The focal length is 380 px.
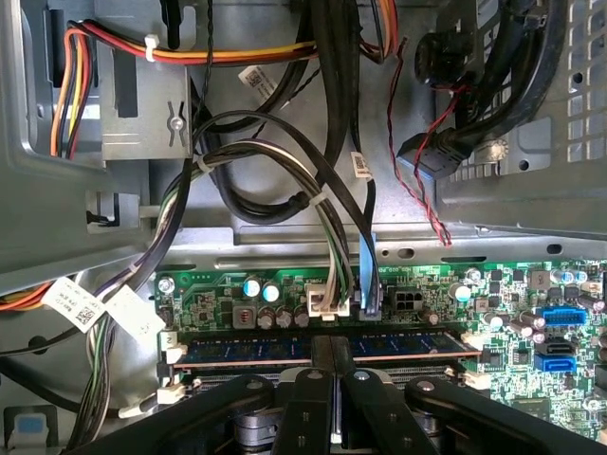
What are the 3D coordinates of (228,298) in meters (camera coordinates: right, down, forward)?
(-0.038, 0.034, 0.189)

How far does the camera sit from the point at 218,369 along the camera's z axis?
0.17 meters

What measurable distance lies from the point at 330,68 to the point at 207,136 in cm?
7.4

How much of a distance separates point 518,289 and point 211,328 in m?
0.16

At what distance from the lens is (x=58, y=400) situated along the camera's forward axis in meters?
0.19

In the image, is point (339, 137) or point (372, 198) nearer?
point (339, 137)

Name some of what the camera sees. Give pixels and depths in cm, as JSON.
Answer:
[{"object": "ram", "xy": [408, 346], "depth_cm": 17.8}]

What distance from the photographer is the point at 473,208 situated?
164mm

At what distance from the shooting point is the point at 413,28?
0.20m

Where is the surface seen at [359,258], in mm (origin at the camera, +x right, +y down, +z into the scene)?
(27, 13, 180)

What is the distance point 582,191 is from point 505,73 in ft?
0.16

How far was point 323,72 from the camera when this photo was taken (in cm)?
13.6

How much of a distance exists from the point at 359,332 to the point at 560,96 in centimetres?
12.6

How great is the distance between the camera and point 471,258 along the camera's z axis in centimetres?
20.4

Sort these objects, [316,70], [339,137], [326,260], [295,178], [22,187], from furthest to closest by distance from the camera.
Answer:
[326,260] > [316,70] > [339,137] > [295,178] > [22,187]

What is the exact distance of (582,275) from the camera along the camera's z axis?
7.54 inches

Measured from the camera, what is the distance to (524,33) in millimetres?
107

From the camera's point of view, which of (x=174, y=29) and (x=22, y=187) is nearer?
(x=22, y=187)
